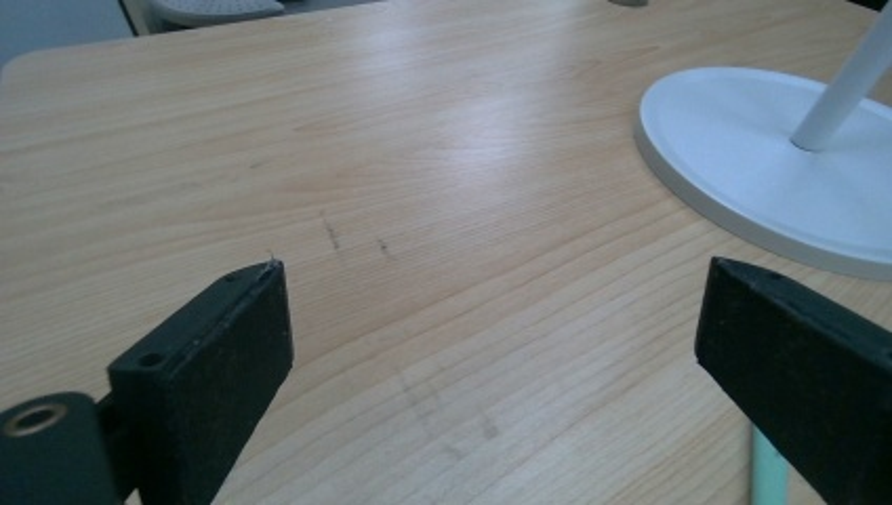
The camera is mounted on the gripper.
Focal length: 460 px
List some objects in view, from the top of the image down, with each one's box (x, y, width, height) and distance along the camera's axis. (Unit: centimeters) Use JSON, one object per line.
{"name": "white round lamp base", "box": [635, 67, 257, 213], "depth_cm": 29.1}
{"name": "light green stick", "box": [751, 425, 38, 80], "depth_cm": 16.1}

